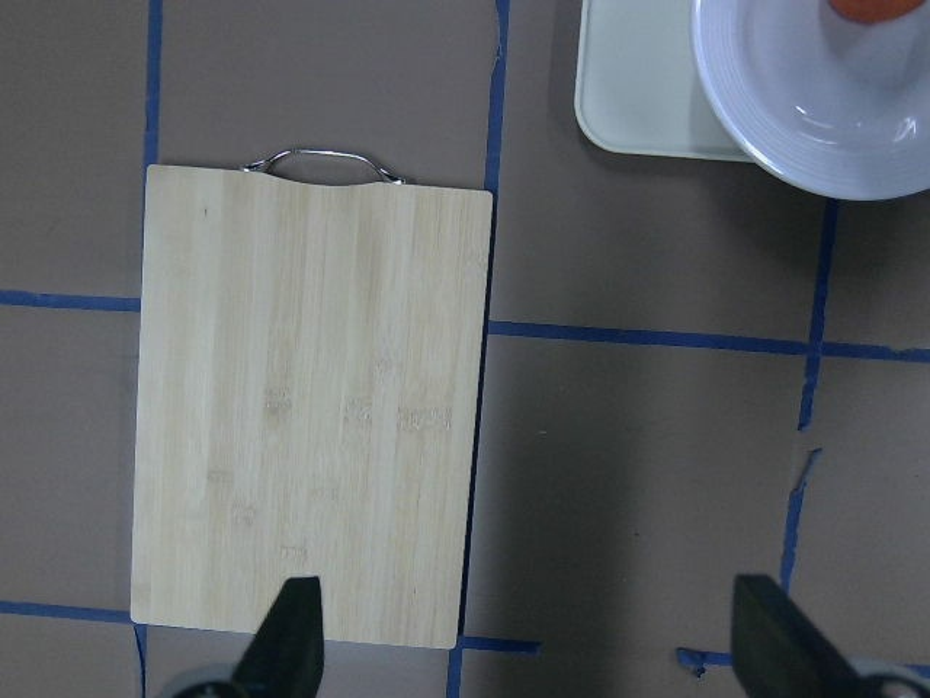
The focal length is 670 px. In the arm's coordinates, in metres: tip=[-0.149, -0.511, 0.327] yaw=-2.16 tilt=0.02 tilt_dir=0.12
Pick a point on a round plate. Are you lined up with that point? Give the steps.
Round plate: at (818, 93)
Spot straight below the gripper: (492, 389)
Gap right in the image: about 0.228 m
Gap up in the image: about 0.206 m
Image right, in the arm's axes = (cos(yaw), sin(yaw)) = (cos(-2.16), sin(-2.16)) = (-0.556, -0.831)
Image up, in the arm's axes = (-sin(yaw), cos(yaw)) = (0.831, -0.556)
Move = gap right * image right + gap up * image up = 0.228 * (-0.556, -0.831) + 0.206 * (0.831, -0.556) = (0.044, -0.304) m
Goal = tip + move = (-0.149, -0.511) + (0.044, -0.304) = (-0.105, -0.815) m
Length of the move = sqrt(0.044^2 + (-0.304)^2) = 0.307 m
Lined up (within 0.02 m)? 0.307 >= 0.02, so no
